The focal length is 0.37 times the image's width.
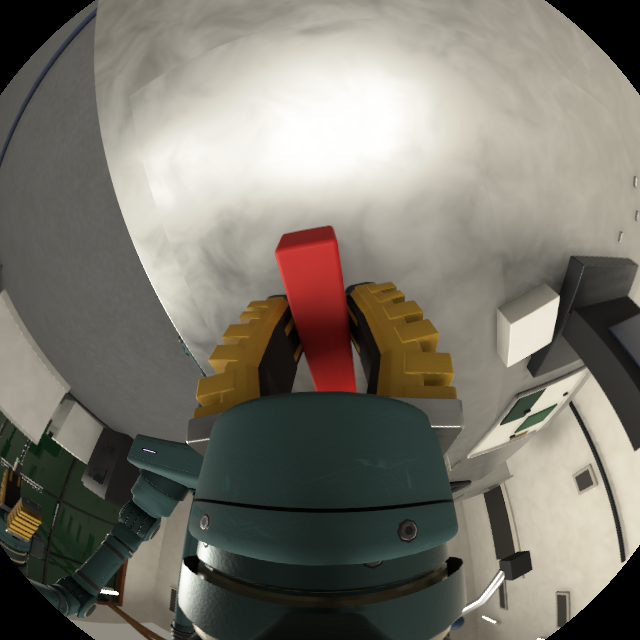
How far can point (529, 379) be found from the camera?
1.103 ft

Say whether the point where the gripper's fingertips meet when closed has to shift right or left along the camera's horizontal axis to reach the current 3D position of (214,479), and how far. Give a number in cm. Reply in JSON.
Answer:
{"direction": "left", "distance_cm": 2.3}

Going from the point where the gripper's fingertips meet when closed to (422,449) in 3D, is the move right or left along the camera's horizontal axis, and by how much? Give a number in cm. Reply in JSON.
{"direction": "right", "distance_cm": 1.9}

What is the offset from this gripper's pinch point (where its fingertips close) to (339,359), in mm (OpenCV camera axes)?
(8, 17, -1)

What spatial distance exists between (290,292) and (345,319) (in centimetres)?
2.7

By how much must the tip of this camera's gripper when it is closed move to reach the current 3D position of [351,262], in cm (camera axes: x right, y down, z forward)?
(2.7, -5.6, 9.4)

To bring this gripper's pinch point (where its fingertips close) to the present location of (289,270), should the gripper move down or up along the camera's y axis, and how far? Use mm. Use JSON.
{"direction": "up", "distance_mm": 22}

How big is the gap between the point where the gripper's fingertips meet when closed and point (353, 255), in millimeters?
112

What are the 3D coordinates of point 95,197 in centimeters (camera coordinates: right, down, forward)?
(-132.3, -72.2, 79.6)

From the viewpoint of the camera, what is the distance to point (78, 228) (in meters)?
0.885

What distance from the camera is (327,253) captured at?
0.084 metres

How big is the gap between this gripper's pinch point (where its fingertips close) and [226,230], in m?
0.142

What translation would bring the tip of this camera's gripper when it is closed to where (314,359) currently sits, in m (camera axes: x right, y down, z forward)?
(-0.005, 0.017, -0.001)

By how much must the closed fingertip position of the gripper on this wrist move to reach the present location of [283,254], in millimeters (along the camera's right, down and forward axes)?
(-16, -27, -34)

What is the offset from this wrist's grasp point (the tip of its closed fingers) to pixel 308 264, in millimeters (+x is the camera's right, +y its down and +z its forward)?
(-6, -24, -32)

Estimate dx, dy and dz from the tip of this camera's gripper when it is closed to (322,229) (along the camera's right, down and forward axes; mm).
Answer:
(-1, -41, -24)

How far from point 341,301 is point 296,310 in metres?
0.019

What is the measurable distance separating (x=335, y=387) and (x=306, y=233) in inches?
3.34

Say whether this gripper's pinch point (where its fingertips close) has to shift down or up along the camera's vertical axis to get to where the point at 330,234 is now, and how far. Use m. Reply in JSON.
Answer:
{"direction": "up", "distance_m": 0.036}

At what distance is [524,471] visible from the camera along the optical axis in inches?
95.87
